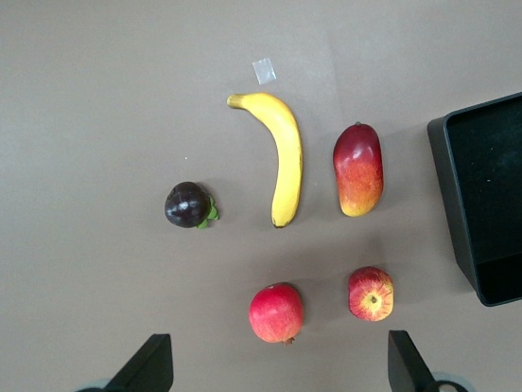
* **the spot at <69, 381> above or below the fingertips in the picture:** Below.
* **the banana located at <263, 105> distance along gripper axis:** 32 cm.
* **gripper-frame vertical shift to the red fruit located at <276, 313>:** 12 cm down.
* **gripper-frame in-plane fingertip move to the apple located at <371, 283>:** 10 cm to the right and 7 cm down.
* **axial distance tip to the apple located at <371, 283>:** 32 cm.
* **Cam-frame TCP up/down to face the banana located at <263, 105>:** Up.
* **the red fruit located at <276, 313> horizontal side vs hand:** Left.
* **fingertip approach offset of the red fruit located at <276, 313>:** 32 cm.
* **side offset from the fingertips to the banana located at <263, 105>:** 4 cm to the left.
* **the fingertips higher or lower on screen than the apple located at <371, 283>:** Lower.
